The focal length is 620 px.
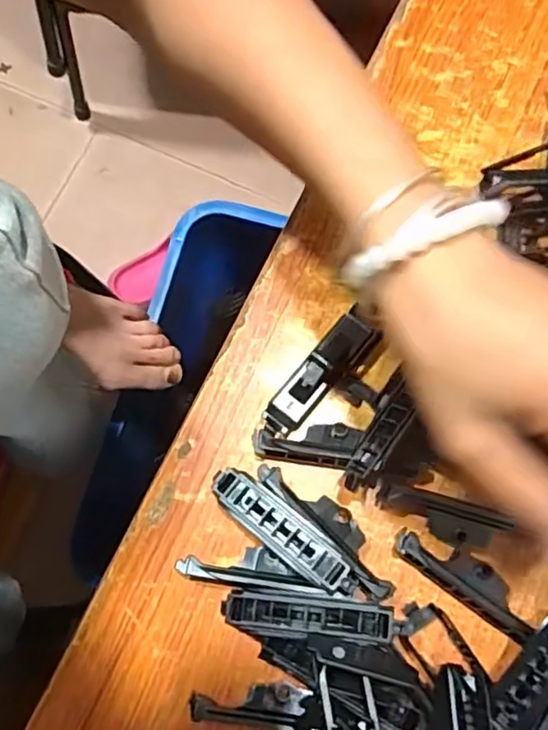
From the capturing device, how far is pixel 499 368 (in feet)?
0.598

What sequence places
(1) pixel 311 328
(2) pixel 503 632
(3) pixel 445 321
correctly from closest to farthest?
(3) pixel 445 321 < (2) pixel 503 632 < (1) pixel 311 328

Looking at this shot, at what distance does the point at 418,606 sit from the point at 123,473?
0.374 m

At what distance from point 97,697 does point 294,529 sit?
11.8 centimetres

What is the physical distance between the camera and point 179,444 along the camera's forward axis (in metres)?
0.306

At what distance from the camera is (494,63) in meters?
0.358

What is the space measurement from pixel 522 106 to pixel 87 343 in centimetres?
35.3

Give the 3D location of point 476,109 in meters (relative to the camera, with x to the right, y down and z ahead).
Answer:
(0.114, -0.140, 0.352)

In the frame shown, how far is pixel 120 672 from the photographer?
10.88 inches

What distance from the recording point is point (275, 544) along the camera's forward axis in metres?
0.274

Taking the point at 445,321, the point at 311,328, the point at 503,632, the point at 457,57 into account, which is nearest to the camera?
the point at 445,321

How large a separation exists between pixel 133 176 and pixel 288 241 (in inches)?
30.21

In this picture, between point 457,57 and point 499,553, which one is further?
point 457,57

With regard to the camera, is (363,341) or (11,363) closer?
(11,363)

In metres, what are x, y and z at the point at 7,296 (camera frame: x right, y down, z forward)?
(-0.084, -0.020, 0.203)

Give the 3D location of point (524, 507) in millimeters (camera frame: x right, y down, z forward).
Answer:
(82, 47, 194)

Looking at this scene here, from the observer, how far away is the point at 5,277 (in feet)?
0.661

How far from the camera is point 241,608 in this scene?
0.273m

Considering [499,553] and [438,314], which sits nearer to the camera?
[438,314]

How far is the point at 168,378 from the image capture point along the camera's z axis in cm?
54.4

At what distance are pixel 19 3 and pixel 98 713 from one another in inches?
34.31

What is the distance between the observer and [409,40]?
0.363 meters

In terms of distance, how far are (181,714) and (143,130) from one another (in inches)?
37.40
